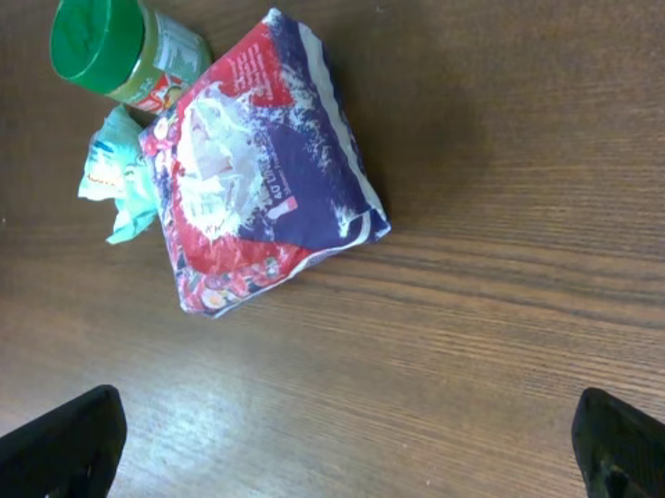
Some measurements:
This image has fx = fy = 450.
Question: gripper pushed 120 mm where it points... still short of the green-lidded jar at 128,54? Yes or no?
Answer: yes

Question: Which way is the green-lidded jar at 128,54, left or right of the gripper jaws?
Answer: left

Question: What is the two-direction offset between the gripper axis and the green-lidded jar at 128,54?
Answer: 134 mm to the left, then 65 mm up

